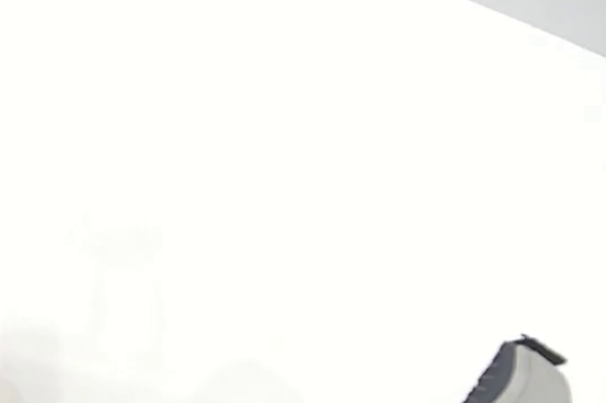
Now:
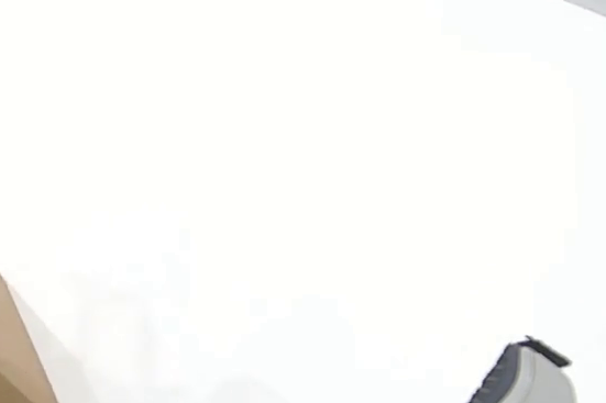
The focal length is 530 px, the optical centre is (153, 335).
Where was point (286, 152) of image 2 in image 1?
[207, 186]
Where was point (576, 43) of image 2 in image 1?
[519, 56]
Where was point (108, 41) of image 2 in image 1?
[36, 63]
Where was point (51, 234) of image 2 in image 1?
out of view
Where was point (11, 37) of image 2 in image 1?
out of view
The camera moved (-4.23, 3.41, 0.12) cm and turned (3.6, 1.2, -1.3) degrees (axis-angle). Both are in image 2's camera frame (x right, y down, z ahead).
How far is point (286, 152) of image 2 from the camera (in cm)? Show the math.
In image 1: (207, 186)
Lens distortion: small
Without the rotation = (207, 186) rotated by (-3.6, -1.2, 1.3) degrees = (198, 223)
Shift in x = 198 − 286 = -88 px
Pixels from centre = 198 − 153 = 45 px
Depth = (focal length × move right − pixels from centre × move ahead) / shift = (530 × (-4.23) − 45 × 0.12) / (-88) = (-2241.9 − 5.4) / (-88) = -2247.3 / (-88) = 25.5 cm
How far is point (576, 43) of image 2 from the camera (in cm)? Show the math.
In image 1: (519, 56)
Lens distortion: too large to triangulate
Depth ≈ 24.4 cm
